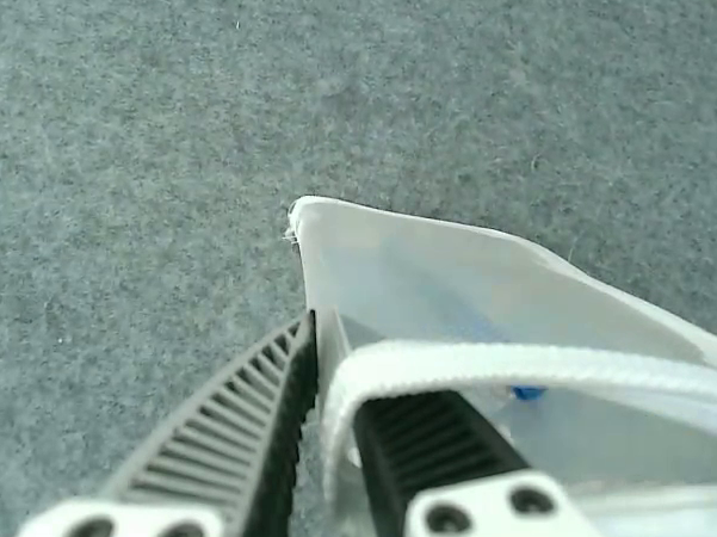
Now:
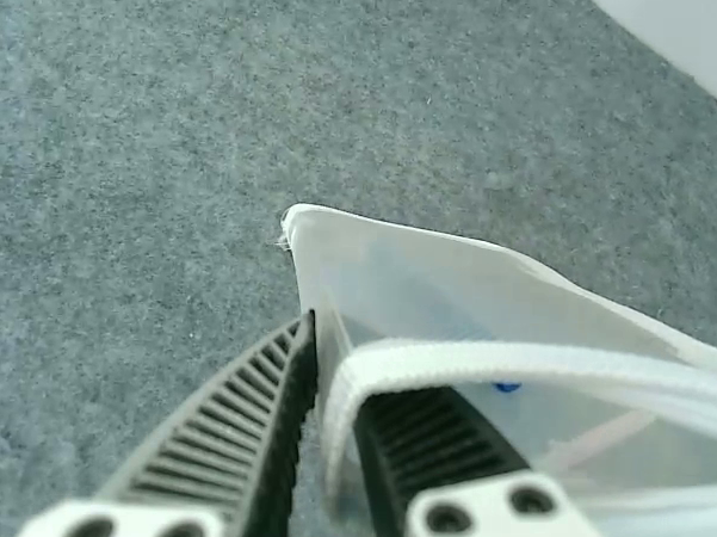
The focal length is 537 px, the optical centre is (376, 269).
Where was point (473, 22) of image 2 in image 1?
out of view
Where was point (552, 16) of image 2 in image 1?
out of view
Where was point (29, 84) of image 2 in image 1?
out of view
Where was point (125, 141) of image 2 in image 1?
out of view
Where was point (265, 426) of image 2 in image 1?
on the gripper
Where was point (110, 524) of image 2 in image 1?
on the gripper
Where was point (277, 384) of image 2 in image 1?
on the gripper
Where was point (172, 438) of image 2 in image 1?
on the gripper
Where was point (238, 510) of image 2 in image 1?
on the gripper
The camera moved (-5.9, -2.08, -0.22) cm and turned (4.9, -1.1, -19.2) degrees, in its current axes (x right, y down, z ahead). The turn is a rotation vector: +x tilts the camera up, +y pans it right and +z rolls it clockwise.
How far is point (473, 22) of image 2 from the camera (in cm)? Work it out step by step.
Same point in image 1: out of view, so can't triangulate
Estimated depth ~ 39.9 cm
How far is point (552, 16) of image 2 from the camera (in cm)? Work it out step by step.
Same point in image 1: out of view, so can't triangulate
Estimated depth ~ 41.8 cm
